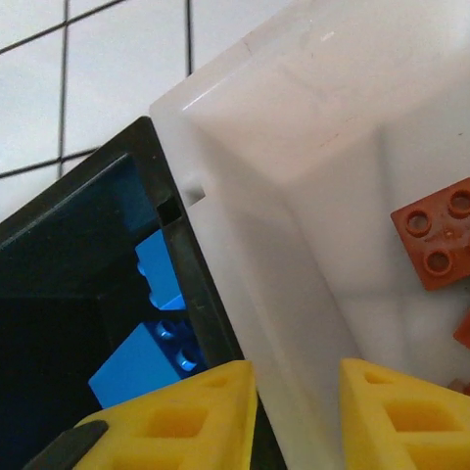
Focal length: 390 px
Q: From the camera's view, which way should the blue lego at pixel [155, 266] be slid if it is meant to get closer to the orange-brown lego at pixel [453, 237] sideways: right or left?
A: Right
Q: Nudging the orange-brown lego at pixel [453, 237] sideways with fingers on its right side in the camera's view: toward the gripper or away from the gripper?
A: Toward the gripper
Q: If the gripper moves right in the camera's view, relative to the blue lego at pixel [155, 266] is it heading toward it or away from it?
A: Away from it
